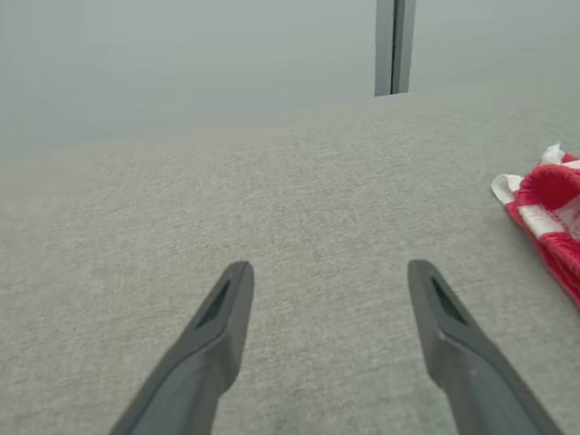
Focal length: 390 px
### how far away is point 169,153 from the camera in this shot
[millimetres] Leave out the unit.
312

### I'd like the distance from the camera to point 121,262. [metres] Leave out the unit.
0.209

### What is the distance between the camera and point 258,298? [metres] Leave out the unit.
0.176

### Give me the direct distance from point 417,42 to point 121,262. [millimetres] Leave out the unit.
600

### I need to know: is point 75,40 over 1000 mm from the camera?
no

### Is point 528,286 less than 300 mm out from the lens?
yes

